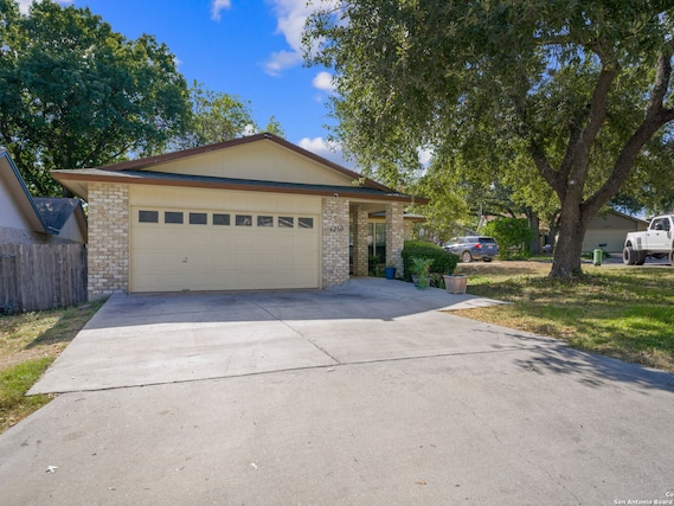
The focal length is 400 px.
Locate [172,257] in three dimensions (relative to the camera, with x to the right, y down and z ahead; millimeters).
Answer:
(-4397, 124, 10641)

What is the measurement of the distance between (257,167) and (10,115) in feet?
48.6

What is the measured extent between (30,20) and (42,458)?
80.2 ft

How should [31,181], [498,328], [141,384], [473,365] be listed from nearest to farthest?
[141,384]
[473,365]
[498,328]
[31,181]

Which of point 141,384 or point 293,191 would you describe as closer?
point 141,384

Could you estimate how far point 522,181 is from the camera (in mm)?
16527

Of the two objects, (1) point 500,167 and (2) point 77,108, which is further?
(2) point 77,108

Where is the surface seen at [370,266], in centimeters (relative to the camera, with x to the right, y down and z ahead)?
(134, 52, 1613)

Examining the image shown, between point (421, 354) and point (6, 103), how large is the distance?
2197 cm

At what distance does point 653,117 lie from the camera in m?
10.8

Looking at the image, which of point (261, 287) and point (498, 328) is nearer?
point (498, 328)

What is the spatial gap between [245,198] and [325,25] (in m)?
4.89

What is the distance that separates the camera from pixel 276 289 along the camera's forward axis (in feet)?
38.8

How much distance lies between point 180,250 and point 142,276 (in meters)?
1.15

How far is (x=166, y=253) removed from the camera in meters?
10.6

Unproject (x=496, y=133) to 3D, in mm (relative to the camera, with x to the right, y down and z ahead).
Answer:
(4487, -3361, 11202)

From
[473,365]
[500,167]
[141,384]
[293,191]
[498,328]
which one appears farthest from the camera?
[500,167]

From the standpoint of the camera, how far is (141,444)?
9.60 feet

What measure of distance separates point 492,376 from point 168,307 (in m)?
6.66

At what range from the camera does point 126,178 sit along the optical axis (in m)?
9.76

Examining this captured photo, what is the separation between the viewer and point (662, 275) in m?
14.3

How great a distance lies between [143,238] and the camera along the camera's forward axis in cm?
1037

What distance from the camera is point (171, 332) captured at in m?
6.31
